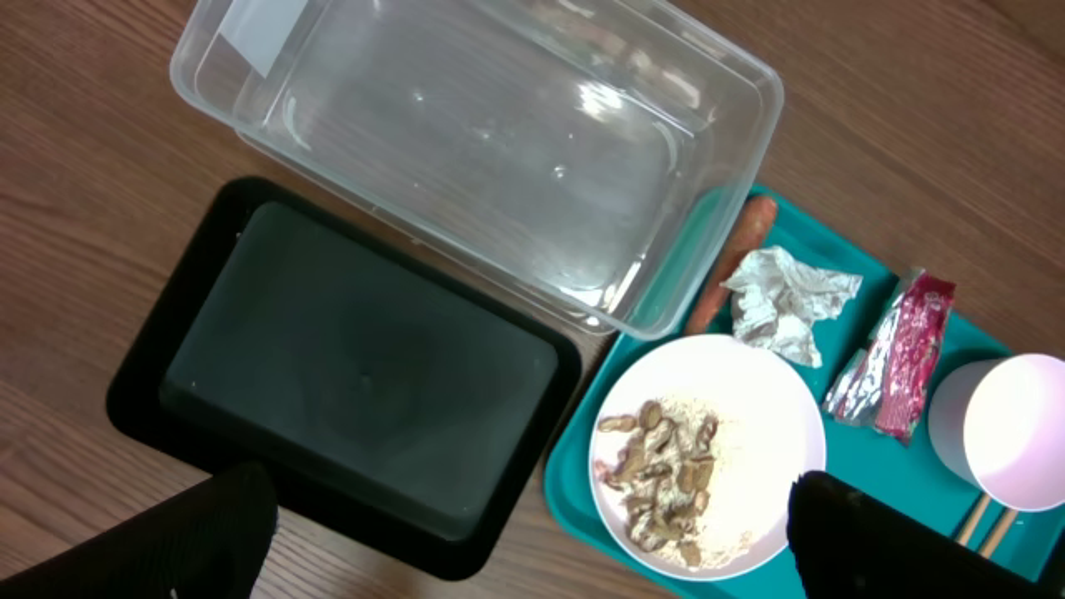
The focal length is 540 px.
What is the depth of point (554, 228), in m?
0.409
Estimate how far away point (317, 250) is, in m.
0.388
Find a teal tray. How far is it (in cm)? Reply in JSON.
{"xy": [896, 473], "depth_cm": 44.5}
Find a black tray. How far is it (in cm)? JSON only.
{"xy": [326, 365], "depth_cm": 38.8}
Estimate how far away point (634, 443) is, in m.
0.408
